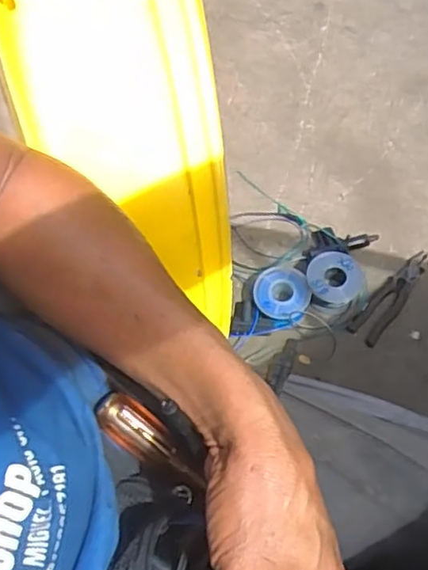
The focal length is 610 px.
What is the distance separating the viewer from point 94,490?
37.5 cm

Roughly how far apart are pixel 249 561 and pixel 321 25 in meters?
1.32

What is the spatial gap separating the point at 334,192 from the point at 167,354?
898mm

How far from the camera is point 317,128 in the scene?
124.4 cm

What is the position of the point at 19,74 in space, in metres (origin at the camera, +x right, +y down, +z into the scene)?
(-0.144, -0.158, 0.464)

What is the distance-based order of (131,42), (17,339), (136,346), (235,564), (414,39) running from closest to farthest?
(235,564)
(136,346)
(17,339)
(131,42)
(414,39)

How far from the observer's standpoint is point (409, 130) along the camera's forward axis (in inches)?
48.42

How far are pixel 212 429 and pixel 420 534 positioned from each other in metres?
0.24

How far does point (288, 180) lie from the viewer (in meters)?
1.19

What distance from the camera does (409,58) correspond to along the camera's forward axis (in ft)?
4.31

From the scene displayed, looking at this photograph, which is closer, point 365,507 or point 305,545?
point 305,545

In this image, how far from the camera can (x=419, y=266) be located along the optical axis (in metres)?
1.08

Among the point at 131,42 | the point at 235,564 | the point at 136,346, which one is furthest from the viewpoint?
the point at 131,42

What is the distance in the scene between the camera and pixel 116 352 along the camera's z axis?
360 mm

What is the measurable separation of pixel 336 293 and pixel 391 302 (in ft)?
0.35

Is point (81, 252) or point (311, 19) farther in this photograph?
point (311, 19)

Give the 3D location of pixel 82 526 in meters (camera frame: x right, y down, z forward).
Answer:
(-0.073, 0.136, 0.358)

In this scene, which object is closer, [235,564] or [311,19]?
[235,564]

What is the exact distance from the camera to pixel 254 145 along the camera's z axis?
1.23 metres

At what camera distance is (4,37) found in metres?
0.45

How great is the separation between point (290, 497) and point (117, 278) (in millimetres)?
150

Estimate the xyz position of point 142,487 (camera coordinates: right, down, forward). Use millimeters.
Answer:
(-45, 131, 406)

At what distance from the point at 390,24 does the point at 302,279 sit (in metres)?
0.71
